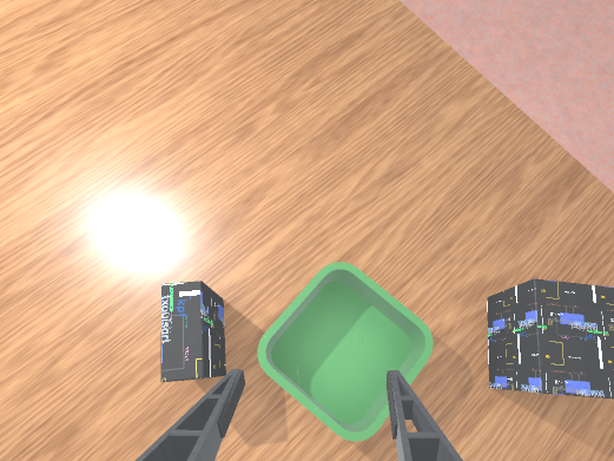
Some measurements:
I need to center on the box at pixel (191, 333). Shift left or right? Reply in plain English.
Measured against the claw, the box at pixel (191, 333) lies left.

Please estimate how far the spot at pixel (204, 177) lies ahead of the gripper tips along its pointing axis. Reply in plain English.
Along the tool axis, the spot at pixel (204, 177) sits beyond the tool tip by 27.7 cm.

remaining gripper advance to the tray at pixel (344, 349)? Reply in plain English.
Only counting the approach direction, the tray is forward of the fingertip plane by 16.9 cm.

